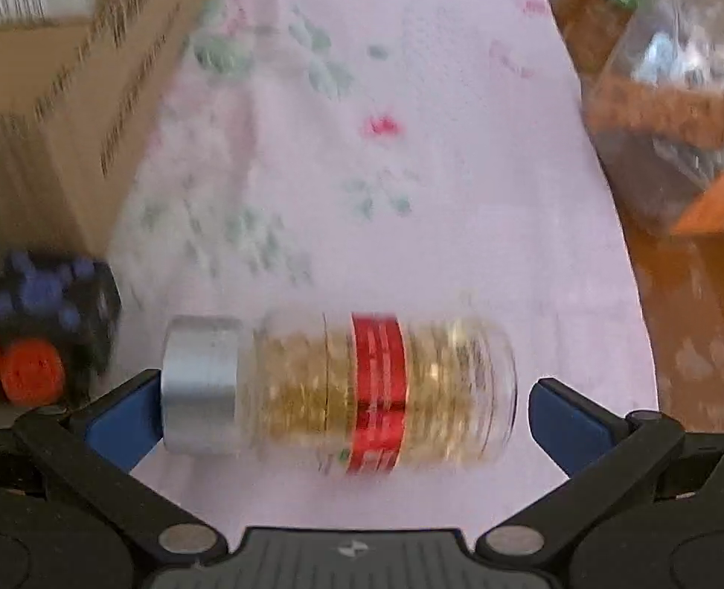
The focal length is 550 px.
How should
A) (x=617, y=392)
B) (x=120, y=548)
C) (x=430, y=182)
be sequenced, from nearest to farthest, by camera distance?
(x=120, y=548), (x=617, y=392), (x=430, y=182)

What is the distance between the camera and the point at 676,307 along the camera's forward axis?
221 mm

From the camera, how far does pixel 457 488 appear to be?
16.8 centimetres

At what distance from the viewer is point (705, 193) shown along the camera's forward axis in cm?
20.7

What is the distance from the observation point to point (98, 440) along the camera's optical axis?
96 millimetres

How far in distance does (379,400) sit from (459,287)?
9.2cm

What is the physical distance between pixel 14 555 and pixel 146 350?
0.420 feet

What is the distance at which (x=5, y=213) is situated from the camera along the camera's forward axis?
0.137 metres

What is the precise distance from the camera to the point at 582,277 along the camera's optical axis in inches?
8.52

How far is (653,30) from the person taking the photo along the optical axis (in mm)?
208

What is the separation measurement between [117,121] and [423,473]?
0.495 ft

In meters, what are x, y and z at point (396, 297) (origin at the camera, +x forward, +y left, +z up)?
(0.198, -0.012, -0.001)

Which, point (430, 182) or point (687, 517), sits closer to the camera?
point (687, 517)

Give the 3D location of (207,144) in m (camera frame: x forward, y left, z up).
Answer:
(0.215, 0.063, 0.061)

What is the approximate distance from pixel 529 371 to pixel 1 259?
7.44 inches

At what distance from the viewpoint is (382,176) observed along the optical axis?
223mm

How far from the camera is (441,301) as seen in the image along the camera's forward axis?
0.657 ft

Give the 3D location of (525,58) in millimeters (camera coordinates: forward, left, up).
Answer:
(284, -94, 132)

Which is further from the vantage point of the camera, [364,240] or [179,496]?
[364,240]

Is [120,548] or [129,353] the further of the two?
[129,353]

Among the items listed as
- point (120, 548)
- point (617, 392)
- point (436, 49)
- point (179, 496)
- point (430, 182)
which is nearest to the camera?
point (120, 548)

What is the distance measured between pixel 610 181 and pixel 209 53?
0.205m

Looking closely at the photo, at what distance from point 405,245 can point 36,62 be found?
0.182m
